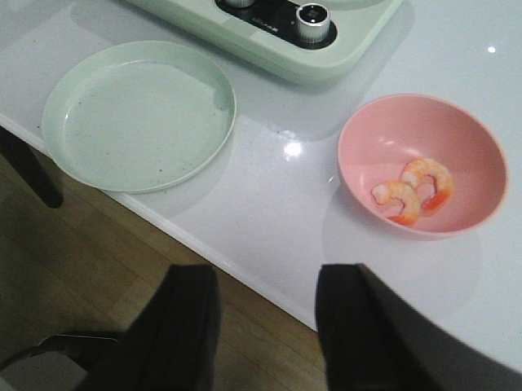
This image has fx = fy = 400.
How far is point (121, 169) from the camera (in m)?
0.377
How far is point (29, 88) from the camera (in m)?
0.435
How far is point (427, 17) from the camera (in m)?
0.492
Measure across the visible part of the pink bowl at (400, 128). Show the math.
Physical size ≈ 13.2 cm
Edges: (344, 126), (499, 204)
Apparent size = sqrt((499 - 344)^2 + (204 - 126)^2) = 174 px
